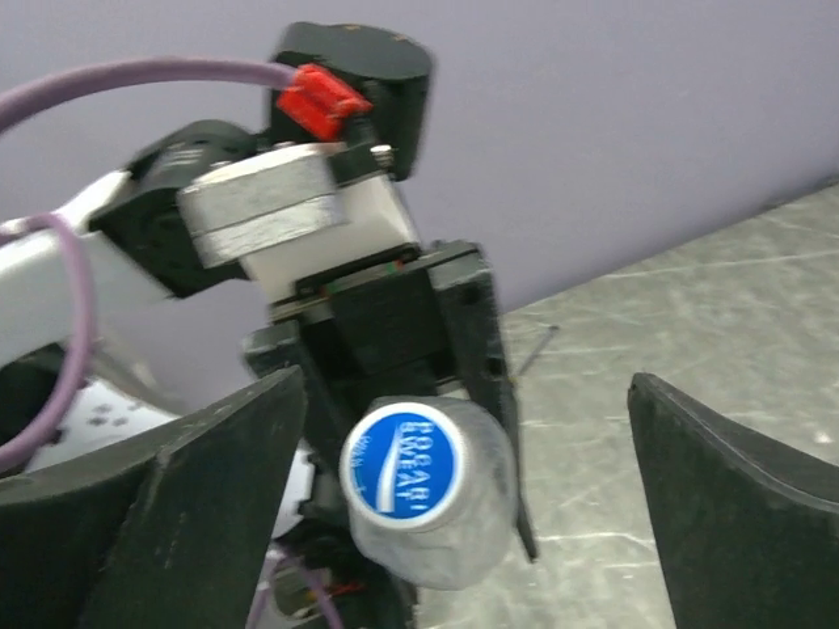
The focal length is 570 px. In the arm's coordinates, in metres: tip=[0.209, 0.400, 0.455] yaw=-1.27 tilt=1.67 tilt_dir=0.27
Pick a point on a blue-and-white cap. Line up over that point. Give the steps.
Blue-and-white cap: pixel (404, 452)
Going straight down, the gripper lands: below the picture
Offset right in the picture ~ -0.011 m
Offset up in the picture ~ -0.023 m (measured in the arm's xy plane; from this camera angle, the point appears above the landing spot)
Picture right, in the arm's axes = (cos(yaw), sin(yaw)) = (cos(-1.27), sin(-1.27)) = (0.296, -0.955)
Picture up, in the arm's axes = (-sin(yaw), cos(yaw)) = (0.955, 0.296)
Move = offset right * picture right + offset up * picture up = -0.011 * (0.296, -0.955) + (-0.023) * (0.955, 0.296) = (-0.025, 0.004) m
New position = tip + move = (0.209, 0.400) + (-0.025, 0.004) = (0.184, 0.404) m
Distance to move = sqrt((-0.025)**2 + 0.004**2) = 0.025 m
Lined up to begin with (within 0.02 m)? 0.025 >= 0.02, so no
